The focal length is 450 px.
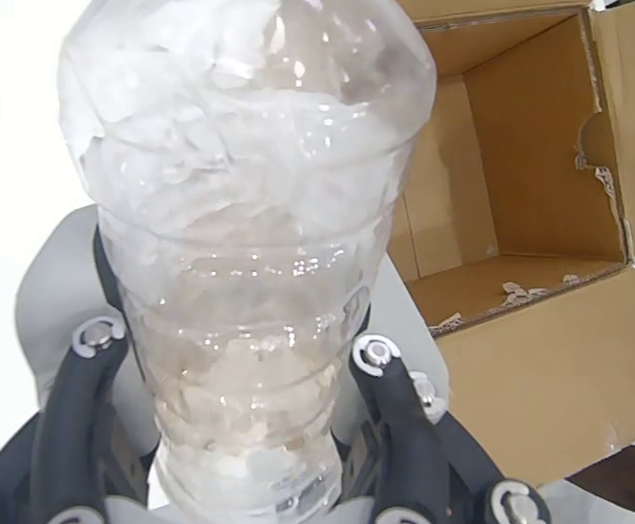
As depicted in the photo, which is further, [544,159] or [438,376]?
[544,159]

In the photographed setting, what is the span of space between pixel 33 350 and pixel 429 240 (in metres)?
0.49

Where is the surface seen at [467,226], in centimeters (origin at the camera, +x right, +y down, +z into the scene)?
(17.7, -4.2, 55.7)

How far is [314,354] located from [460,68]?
1.650 ft

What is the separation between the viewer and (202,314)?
8.7 cm

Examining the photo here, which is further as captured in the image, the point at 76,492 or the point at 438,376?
the point at 438,376

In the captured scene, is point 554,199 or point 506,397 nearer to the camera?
point 506,397

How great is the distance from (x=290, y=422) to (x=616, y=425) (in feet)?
1.18

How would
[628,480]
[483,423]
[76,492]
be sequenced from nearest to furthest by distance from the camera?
[76,492] → [483,423] → [628,480]

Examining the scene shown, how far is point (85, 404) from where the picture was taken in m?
0.08

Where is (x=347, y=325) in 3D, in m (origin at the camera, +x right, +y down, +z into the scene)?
(0.007, 0.014, 0.101)

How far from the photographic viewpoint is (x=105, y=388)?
82 mm

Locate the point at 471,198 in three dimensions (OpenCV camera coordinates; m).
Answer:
(0.181, -0.076, 0.557)

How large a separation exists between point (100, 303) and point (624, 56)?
48.6cm

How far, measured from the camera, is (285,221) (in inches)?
3.12

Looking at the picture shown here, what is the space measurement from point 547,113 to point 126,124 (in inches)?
19.31

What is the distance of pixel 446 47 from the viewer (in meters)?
0.42

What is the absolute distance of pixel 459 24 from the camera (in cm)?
36.5

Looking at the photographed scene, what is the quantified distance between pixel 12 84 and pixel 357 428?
1.459ft

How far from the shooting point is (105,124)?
0.07m

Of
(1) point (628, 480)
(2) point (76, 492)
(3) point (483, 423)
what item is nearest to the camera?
(2) point (76, 492)

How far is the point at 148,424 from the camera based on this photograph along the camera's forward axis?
3.77 inches

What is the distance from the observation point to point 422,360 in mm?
103
